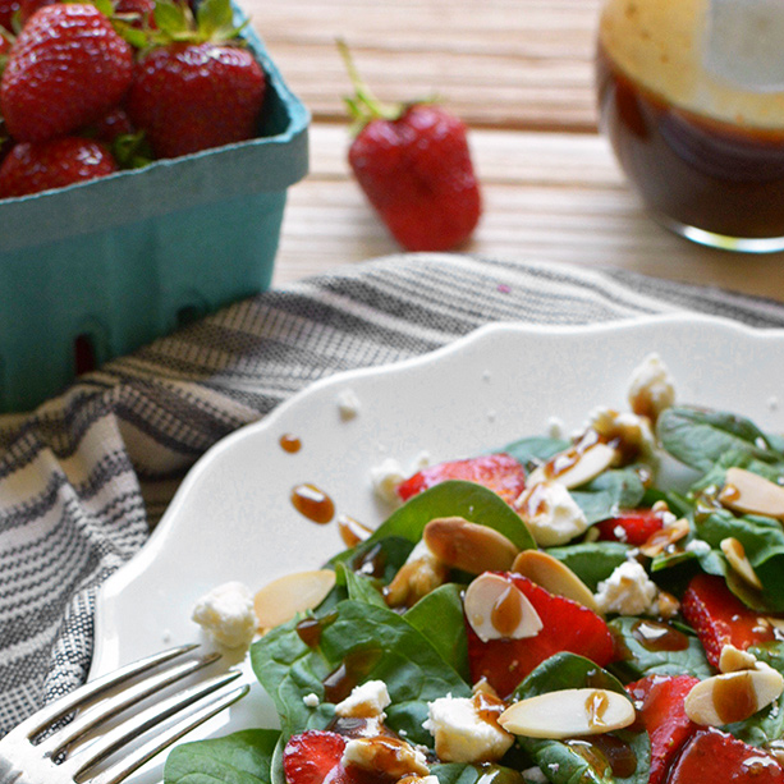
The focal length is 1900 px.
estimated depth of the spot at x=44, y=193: 37.7cm
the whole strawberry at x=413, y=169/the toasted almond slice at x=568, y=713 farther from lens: the whole strawberry
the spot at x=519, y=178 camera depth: 51.6cm
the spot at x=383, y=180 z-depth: 47.9cm
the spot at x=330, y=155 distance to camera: 51.6cm
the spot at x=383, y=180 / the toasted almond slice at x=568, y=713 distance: 20.5cm
